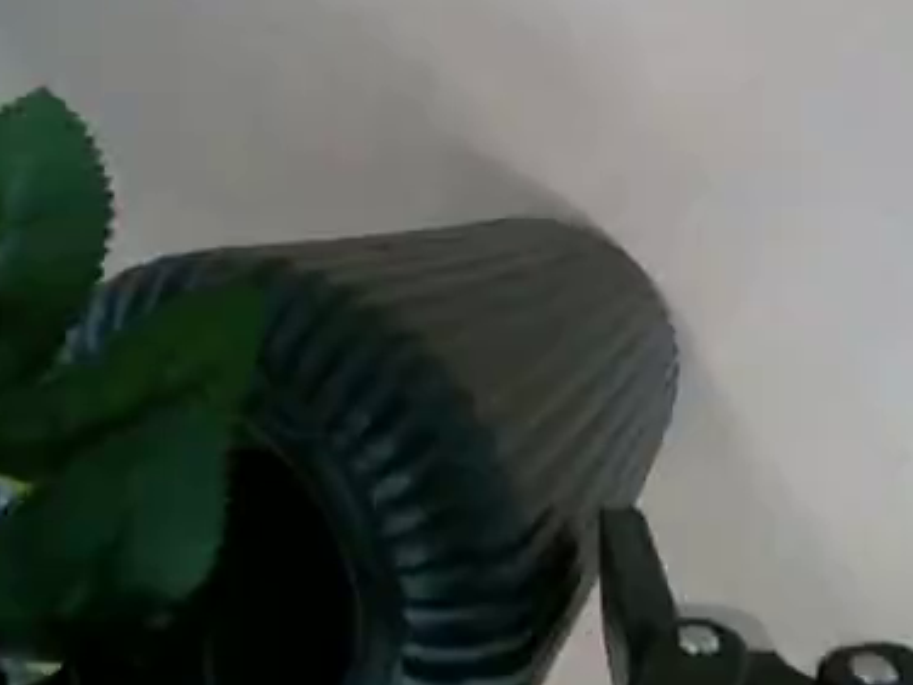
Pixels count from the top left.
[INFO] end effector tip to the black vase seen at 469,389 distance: 3.0 cm
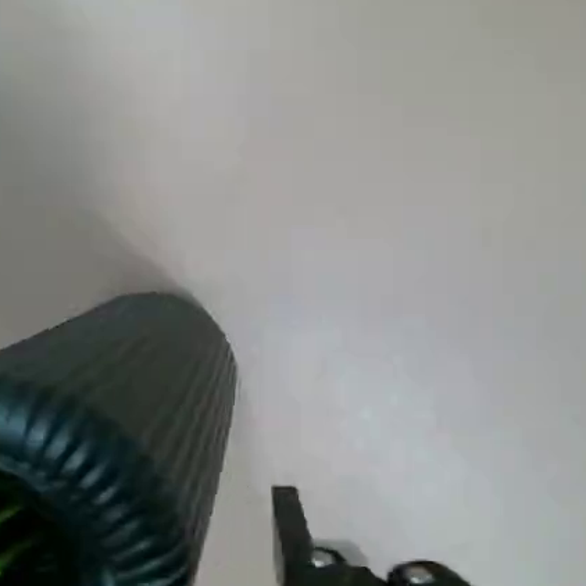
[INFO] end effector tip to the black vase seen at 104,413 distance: 4.0 cm
